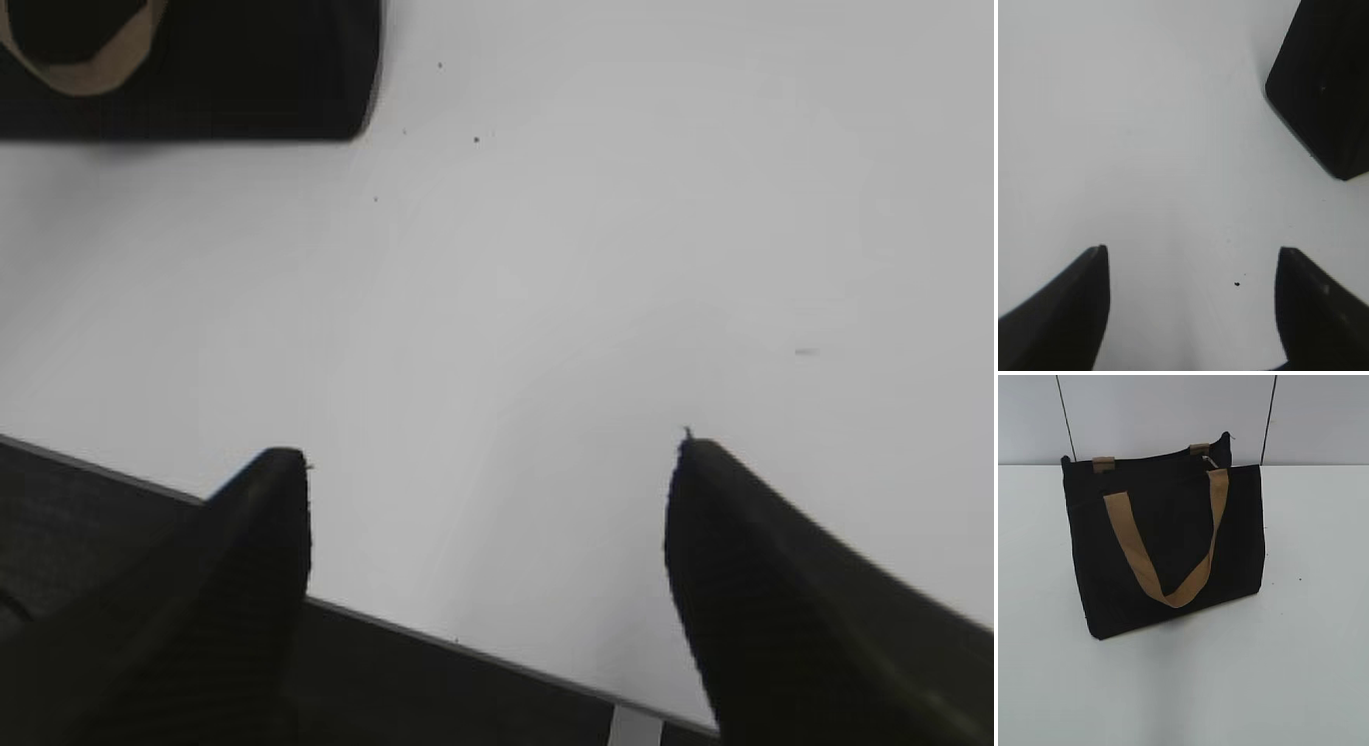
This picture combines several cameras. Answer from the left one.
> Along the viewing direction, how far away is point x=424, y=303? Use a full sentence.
Seen from the camera, point x=424, y=303 lies at a depth of 14.3 inches.
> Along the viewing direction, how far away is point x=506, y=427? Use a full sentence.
Seen from the camera, point x=506, y=427 lies at a depth of 13.2 inches.
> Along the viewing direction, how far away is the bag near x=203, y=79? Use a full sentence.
Seen from the camera, the bag near x=203, y=79 lies at a depth of 15.3 inches.
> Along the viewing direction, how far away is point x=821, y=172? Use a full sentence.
Seen from the camera, point x=821, y=172 lies at a depth of 15.7 inches.
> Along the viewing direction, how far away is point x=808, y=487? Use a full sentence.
Seen from the camera, point x=808, y=487 lies at a depth of 12.8 inches.
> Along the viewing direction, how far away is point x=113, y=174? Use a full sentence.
Seen from the camera, point x=113, y=174 lies at a depth of 15.6 inches.
